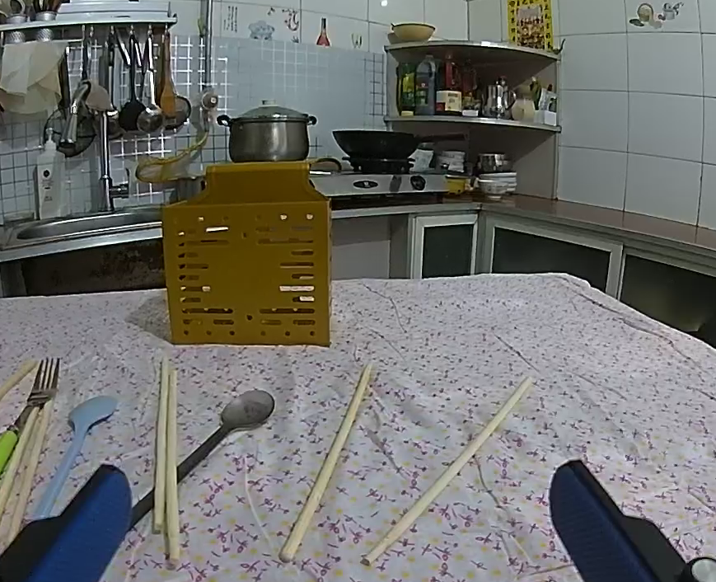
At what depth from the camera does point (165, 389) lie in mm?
357

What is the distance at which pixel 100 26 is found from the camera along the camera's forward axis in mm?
1282

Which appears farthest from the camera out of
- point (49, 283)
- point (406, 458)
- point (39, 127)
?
point (39, 127)

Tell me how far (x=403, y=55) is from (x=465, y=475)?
208.6 cm

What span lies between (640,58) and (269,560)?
2.081 m

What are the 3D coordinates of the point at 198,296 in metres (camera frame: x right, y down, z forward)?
(-0.144, 0.004, 0.444)

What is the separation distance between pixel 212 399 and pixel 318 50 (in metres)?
1.812

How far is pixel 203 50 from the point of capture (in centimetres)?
156.9

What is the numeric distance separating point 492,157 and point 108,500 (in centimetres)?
222.3

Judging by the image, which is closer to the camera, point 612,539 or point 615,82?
point 612,539

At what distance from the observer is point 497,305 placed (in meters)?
0.565

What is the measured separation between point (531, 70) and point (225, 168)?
1.927 metres

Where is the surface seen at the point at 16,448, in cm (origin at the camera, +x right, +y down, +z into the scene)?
(-21.9, 9.9, 26.0)

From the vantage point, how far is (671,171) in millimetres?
1604

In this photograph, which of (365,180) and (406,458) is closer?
(406,458)

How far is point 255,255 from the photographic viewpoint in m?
0.436

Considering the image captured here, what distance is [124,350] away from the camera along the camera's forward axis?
1.392ft

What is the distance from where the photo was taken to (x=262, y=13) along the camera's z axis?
5.462ft

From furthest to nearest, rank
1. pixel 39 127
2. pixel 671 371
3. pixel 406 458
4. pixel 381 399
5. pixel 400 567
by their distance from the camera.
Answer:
pixel 39 127, pixel 671 371, pixel 381 399, pixel 406 458, pixel 400 567

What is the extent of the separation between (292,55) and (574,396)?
1782 millimetres

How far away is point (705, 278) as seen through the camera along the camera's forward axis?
44.48 inches

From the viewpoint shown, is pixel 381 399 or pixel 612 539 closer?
pixel 612 539

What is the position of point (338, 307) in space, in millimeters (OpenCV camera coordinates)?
(-22, 18, 558)
